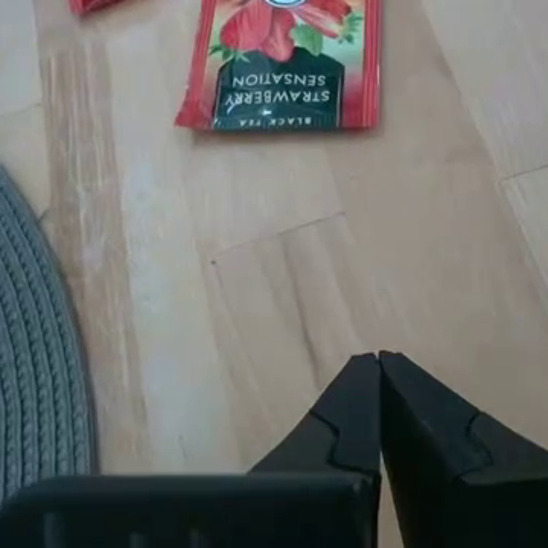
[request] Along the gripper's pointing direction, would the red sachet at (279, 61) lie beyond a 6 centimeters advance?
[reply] Yes.
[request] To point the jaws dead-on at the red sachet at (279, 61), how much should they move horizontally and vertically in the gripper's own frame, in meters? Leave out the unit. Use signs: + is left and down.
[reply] (0.027, -0.068)
